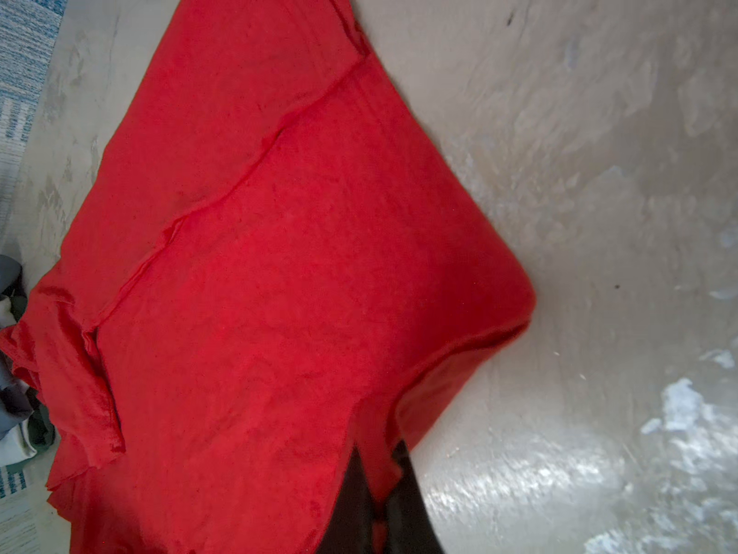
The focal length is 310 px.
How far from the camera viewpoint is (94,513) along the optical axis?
37.2cm

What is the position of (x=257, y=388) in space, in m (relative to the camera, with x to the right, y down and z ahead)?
(-0.073, 0.067, 0.205)

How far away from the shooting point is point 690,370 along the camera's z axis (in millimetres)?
98

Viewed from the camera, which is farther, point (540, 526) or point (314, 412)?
point (314, 412)

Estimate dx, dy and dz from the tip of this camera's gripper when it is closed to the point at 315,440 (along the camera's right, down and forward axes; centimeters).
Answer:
(-3.3, 4.0, 8.8)

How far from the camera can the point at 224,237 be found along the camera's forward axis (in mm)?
213

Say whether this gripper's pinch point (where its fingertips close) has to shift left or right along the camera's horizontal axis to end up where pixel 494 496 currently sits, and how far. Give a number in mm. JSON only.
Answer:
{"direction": "right", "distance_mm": 53}

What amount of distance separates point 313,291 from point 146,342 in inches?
8.12

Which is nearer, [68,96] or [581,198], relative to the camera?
[581,198]

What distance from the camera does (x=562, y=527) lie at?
0.397 ft

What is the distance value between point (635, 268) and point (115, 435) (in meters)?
0.440

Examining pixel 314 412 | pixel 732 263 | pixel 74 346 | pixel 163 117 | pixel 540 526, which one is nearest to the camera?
pixel 732 263

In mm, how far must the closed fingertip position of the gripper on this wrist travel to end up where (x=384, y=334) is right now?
64

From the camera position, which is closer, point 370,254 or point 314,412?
point 370,254

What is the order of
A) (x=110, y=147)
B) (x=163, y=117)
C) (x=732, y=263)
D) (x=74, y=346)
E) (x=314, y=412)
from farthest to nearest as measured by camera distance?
(x=74, y=346) > (x=110, y=147) > (x=163, y=117) > (x=314, y=412) > (x=732, y=263)

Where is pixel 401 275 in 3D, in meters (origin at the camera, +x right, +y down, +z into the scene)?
(0.015, -0.001, 0.148)

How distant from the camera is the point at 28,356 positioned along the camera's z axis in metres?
0.400

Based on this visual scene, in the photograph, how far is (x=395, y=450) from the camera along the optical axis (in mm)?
83

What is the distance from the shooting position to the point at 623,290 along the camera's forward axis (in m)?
0.105

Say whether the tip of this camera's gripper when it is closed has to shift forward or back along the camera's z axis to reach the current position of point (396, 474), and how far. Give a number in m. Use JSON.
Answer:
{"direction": "back", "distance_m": 0.021}

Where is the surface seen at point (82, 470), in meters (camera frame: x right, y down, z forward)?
(-0.319, 0.201, 0.355)

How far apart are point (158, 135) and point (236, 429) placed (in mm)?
210

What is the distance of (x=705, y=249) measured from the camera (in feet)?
0.308

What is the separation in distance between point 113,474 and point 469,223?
0.447 metres

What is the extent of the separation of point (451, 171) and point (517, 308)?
60 mm

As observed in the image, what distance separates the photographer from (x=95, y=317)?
1.053ft
